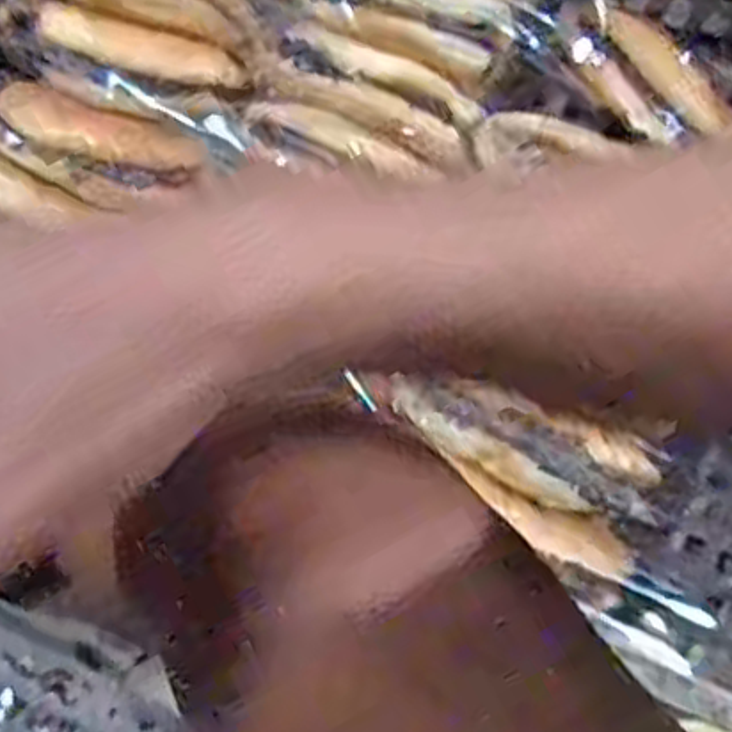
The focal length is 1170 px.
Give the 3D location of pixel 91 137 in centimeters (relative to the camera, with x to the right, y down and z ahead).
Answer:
(-15.8, -13.2, 65.8)

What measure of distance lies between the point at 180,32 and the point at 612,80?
25.4 centimetres

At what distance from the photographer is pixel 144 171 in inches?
26.02

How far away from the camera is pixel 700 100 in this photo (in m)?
0.688

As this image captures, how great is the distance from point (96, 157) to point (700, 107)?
1.155ft

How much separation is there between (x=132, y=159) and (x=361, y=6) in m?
0.162

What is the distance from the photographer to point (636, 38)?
695 mm

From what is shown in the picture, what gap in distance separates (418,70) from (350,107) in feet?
0.162

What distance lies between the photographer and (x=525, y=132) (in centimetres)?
68.5

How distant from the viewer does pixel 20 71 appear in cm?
67.3

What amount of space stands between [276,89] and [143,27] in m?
0.088

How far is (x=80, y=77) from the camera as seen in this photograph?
66.3 cm

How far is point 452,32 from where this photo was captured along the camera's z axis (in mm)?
693

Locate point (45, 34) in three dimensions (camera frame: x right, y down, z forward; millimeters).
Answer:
(-186, -193, 658)

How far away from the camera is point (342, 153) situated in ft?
2.125

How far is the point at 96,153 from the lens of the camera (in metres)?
0.657

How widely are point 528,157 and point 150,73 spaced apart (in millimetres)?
226

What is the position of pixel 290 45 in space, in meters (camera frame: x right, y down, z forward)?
(-0.044, -0.189, 0.676)
